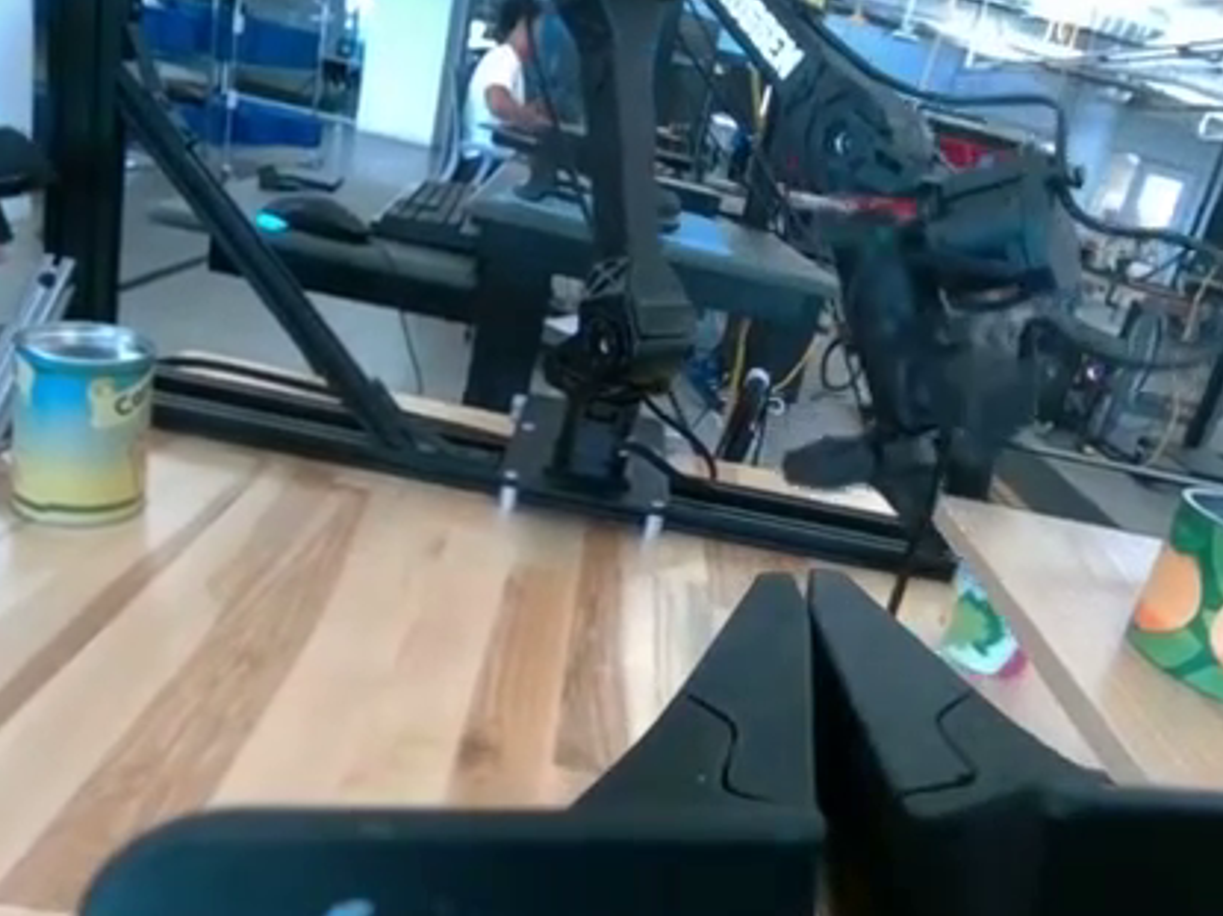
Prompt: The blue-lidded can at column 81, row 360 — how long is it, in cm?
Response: 11.3cm

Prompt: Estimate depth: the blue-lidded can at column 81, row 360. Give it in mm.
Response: 505mm

